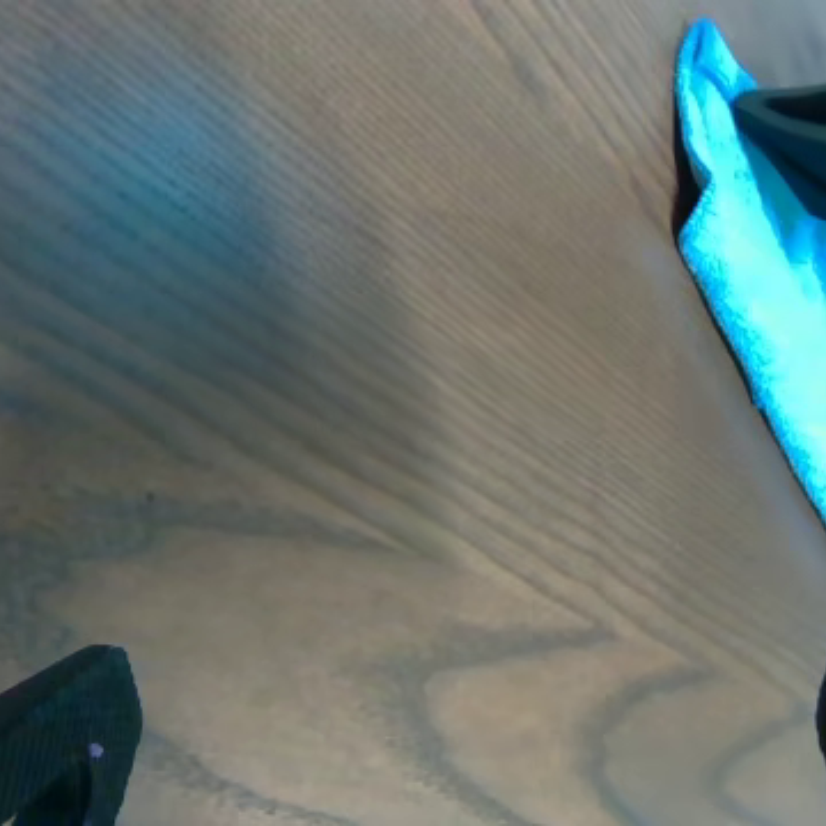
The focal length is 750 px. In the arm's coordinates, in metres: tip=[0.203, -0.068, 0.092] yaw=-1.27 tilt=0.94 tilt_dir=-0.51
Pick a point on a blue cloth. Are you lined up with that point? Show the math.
Blue cloth: pixel (804, 313)
Going straight down, the gripper lands at: (136, 603)
Offset right in the image ≈ 0.334 m
Offset up in the image ≈ 0.132 m
Image right, in the arm's axes = (cos(yaw), sin(yaw)) = (cos(-1.27), sin(-1.27)) = (0.296, -0.955)
Image up, in the arm's axes = (-sin(yaw), cos(yaw)) = (0.955, 0.296)
Move = offset right * image right + offset up * image up = 0.334 * (0.296, -0.955) + 0.132 * (0.955, 0.296) = (0.225, -0.280) m
New position = tip + move = (0.203, -0.068) + (0.225, -0.280) = (0.428, -0.348) m
Length of the move = sqrt(0.225^2 + (-0.280)^2) = 0.359 m
Lined up (within 0.02 m)? 0.359 >= 0.02, so no
